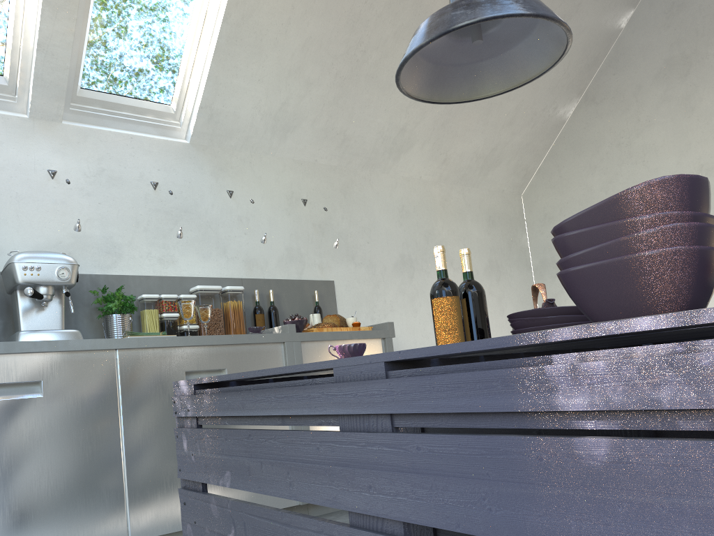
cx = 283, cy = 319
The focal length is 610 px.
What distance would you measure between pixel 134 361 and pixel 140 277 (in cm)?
80

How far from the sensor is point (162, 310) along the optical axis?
11.6 feet

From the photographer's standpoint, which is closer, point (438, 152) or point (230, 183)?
point (230, 183)

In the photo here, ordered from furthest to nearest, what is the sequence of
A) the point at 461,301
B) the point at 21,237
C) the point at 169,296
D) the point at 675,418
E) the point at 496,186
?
the point at 496,186 → the point at 169,296 → the point at 21,237 → the point at 461,301 → the point at 675,418

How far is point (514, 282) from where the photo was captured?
18.3ft

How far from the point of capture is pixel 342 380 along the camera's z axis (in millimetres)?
1010

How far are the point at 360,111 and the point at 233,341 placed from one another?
2.13 meters

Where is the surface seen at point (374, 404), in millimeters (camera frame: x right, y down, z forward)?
(141, 129, 934)

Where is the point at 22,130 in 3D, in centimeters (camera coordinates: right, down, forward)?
(-142, -105, 338)

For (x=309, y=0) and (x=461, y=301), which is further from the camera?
(x=309, y=0)

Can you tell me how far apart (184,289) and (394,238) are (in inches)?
74.4

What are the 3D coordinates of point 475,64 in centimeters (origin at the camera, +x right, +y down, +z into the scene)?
(55, -72, 172)

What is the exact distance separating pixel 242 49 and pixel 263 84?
0.28 m

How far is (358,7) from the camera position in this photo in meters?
3.86

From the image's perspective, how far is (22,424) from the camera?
8.73ft

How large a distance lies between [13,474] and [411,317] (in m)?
3.16

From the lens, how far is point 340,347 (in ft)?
5.07

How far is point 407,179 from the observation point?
16.4 feet

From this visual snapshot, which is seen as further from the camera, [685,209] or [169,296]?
[169,296]

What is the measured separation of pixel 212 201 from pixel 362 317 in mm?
1399

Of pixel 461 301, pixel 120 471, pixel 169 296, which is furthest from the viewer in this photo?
pixel 169 296

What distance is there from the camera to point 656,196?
2.78 feet

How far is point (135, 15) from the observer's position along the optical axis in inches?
137
